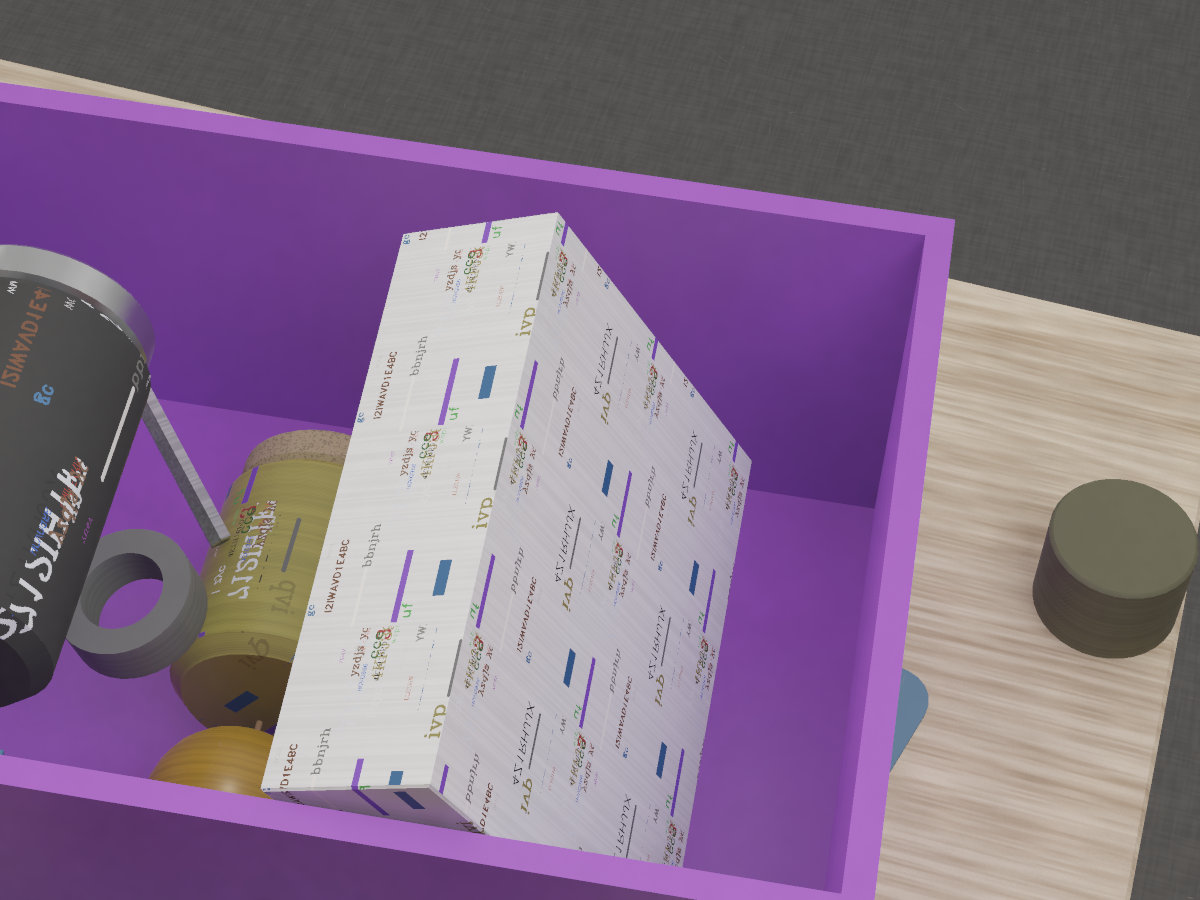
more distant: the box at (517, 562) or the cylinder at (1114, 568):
The cylinder.
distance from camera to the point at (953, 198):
206 centimetres.
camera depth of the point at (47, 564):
86 centimetres.
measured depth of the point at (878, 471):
108 centimetres.
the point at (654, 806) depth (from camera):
91 centimetres.
